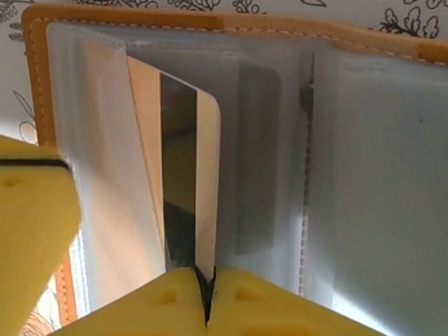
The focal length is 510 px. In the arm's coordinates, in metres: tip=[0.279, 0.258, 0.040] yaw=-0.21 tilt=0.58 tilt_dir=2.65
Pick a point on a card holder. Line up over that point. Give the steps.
Card holder: pixel (299, 30)
Spot straight below the gripper: (234, 264)
Error right in the image ≈ 0.006 m
Error up in the image ≈ 0.045 m
Image right, in the arm's axes = (cos(yaw), sin(yaw)) = (cos(-0.21), sin(-0.21)) = (0.978, -0.208)
Image up, in the arm's axes = (-sin(yaw), cos(yaw)) = (0.208, 0.978)
Move = error right × image right + error up × image up = 0.006 × (0.978, -0.208) + 0.045 × (0.208, 0.978) = (0.015, 0.043) m
Target = tip + move = (0.279, 0.258) + (0.015, 0.043) = (0.294, 0.301) m
Length of the move = √(0.015² + 0.043²) = 0.046 m
Lined up before the move (within 0.02 m)? 0.046 ≥ 0.02, so no
